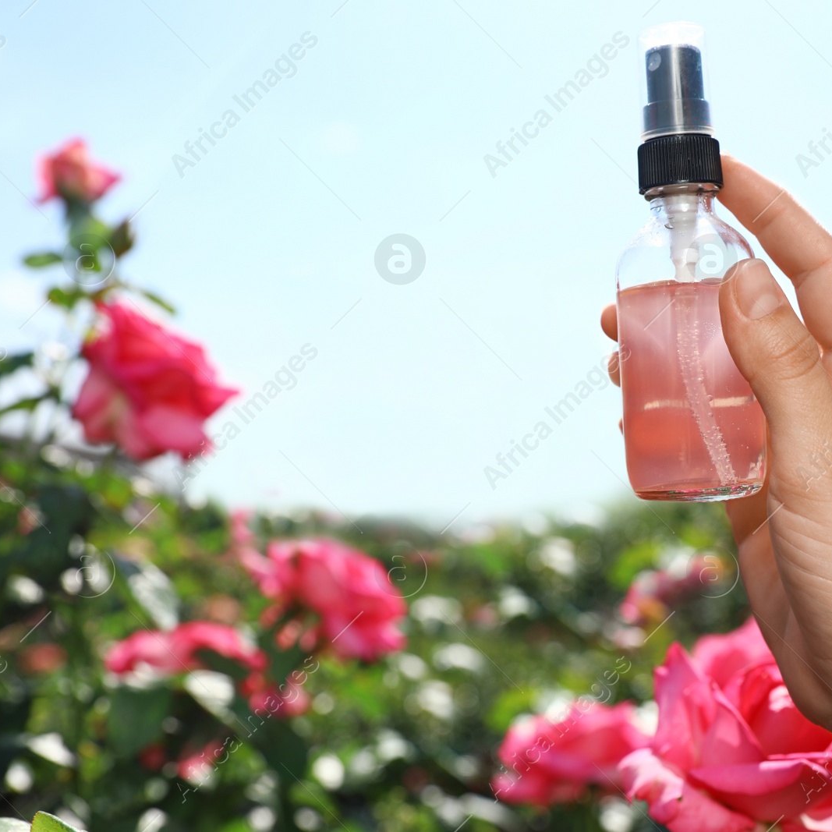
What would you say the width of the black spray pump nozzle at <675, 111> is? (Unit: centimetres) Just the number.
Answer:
2.0
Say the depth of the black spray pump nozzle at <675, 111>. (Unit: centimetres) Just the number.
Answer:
37.8
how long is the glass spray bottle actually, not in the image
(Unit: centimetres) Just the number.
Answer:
14.6
